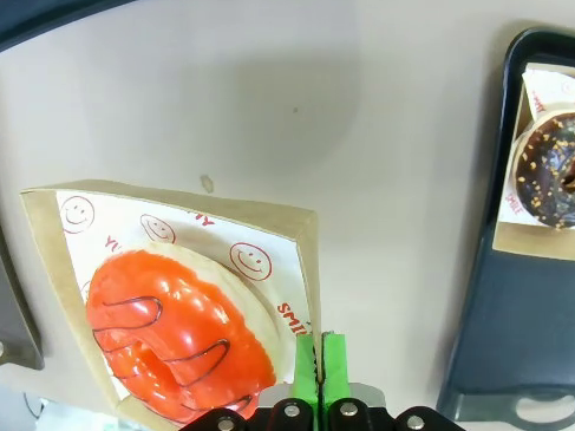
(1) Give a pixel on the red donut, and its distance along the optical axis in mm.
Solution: (176, 334), 133 mm
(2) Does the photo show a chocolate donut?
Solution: Yes.
